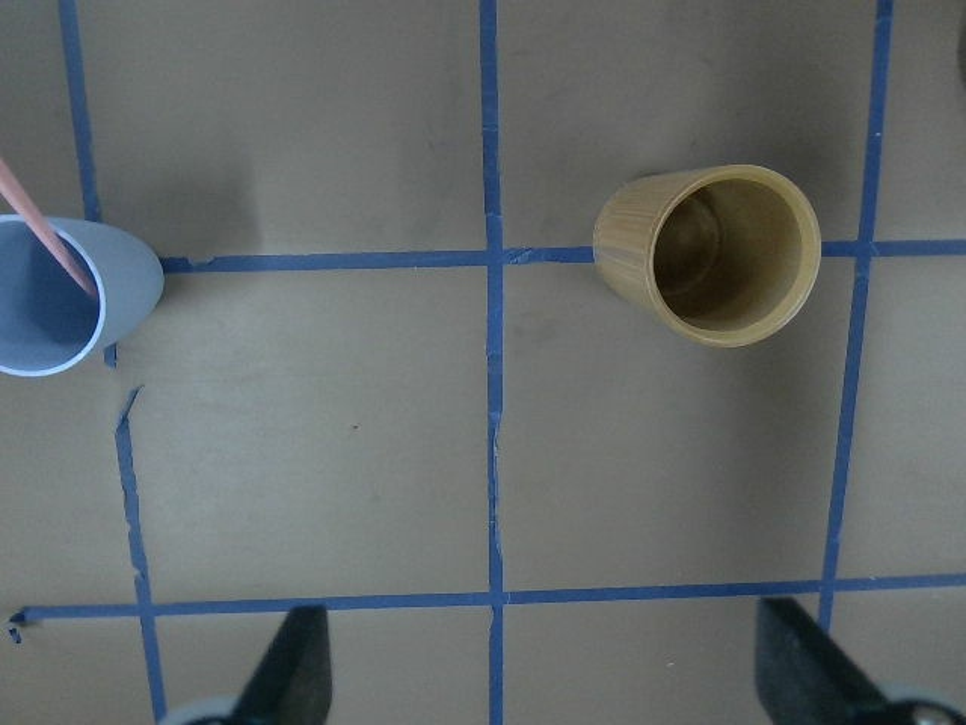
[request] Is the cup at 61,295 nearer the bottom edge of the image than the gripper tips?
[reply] no
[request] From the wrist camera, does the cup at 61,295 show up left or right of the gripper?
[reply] left
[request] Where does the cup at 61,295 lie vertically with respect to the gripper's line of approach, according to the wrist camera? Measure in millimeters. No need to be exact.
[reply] 69 mm up
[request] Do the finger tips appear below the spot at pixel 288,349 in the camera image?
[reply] yes
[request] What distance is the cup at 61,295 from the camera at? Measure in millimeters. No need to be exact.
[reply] approx. 413 mm
